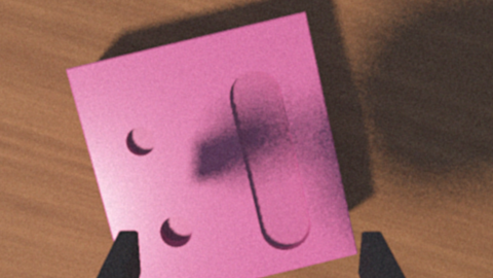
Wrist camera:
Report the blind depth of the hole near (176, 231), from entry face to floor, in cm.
0.9 cm.
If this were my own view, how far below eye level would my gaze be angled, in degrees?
82 degrees.
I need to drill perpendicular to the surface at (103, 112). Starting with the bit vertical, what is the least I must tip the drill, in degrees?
0 degrees.
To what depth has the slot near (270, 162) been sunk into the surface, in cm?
0.4 cm.
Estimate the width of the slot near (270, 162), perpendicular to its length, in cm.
2.0 cm.
